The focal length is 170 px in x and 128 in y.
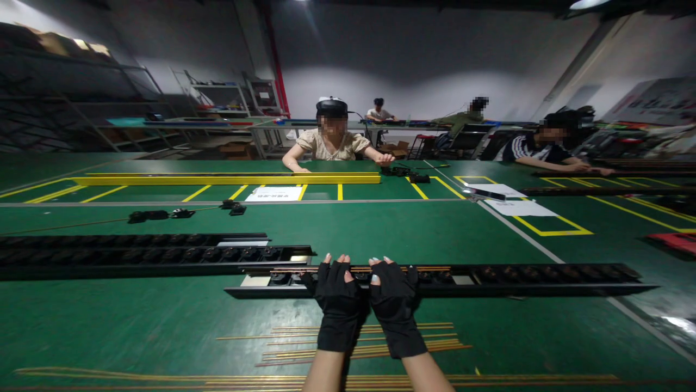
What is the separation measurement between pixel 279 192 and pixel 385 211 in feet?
1.602

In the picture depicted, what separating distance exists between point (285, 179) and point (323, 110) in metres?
0.566

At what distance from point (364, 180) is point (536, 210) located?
74.1 cm

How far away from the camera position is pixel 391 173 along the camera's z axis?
1023 millimetres

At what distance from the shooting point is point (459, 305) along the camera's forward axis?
352mm

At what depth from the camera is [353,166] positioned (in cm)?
114.3

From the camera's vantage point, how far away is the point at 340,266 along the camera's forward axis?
33.7cm

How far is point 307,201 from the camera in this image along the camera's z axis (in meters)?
0.722

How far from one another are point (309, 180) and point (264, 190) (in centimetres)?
21.5

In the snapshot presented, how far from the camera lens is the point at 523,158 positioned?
1.288m

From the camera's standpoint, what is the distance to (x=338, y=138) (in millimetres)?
1148

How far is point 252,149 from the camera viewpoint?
134.65 inches

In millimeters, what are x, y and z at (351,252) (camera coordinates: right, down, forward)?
(0, 215, 478)

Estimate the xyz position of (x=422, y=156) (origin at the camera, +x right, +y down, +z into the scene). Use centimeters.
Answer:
(152.3, -109.8, 364.8)

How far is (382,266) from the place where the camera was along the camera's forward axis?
34.3 cm

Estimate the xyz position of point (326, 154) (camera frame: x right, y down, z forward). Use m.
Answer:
(-0.181, -0.386, 1.206)
